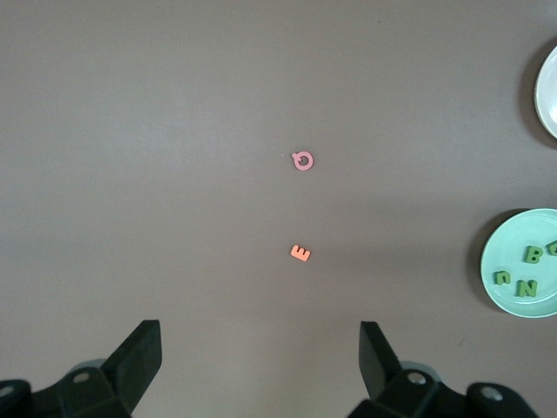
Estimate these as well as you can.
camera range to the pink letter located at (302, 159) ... 600 millimetres
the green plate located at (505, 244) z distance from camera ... 608 millimetres
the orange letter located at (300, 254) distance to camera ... 619 millimetres
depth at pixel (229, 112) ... 594 millimetres
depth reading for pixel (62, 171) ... 615 millimetres
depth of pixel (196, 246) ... 628 millimetres
